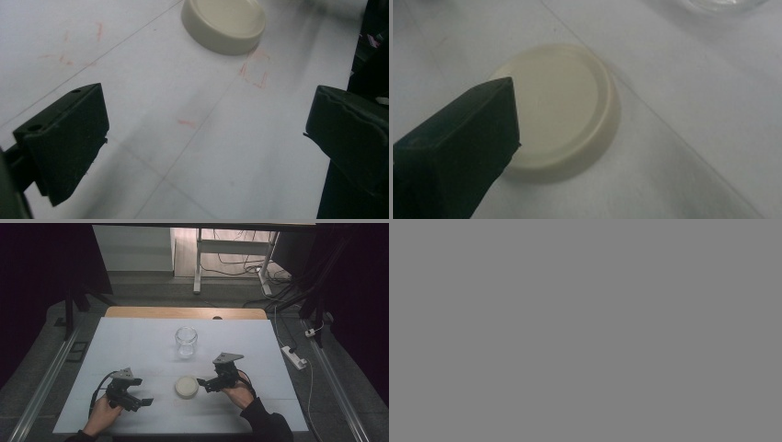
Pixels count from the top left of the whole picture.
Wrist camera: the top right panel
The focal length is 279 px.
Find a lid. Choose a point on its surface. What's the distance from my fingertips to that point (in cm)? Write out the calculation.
Where the fingertips would meet: at (651, 86), depth ≈ 11.2 cm
Lid: at (557, 109), depth ≈ 15.5 cm
Ahead = object depth − fingertip depth = 15.5 − 11.2 = 4.3 cm
Right of the fingertips ≈ -4.9 cm
Down from the fingertips ≈ 1.5 cm
Distance = √(ahead² + right² + down²) = √(4.3² + (-4.9)² + 1.5²) = 6.7 cm
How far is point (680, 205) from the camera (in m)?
0.14
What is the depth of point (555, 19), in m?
0.22
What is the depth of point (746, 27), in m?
0.20
